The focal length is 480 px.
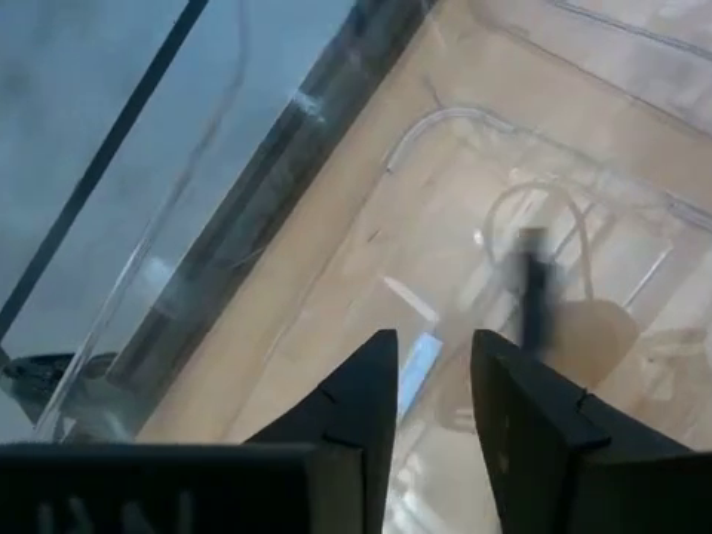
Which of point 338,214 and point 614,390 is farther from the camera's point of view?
point 338,214

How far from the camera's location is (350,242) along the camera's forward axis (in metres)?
0.211

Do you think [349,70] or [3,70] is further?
[3,70]

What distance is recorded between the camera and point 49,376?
0.236 meters

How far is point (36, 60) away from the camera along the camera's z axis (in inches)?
71.18

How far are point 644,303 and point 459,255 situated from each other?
0.069m

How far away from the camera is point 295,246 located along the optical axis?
0.223m

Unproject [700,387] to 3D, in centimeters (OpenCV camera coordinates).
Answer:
(11.4, 4.0, 14.9)

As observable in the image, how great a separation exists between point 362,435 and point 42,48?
221.8 centimetres

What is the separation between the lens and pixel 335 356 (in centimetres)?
20.7

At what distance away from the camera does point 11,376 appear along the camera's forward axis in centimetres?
23.4

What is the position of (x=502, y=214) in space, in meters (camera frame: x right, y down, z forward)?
(0.057, -0.021, 0.185)

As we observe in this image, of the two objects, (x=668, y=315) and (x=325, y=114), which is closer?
(x=668, y=315)

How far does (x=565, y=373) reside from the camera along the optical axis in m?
0.167

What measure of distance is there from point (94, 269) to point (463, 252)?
159.4 centimetres

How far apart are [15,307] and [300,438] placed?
1976 millimetres

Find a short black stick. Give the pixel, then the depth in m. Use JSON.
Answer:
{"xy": [533, 285], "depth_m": 0.176}

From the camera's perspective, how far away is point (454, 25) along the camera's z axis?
0.203 m
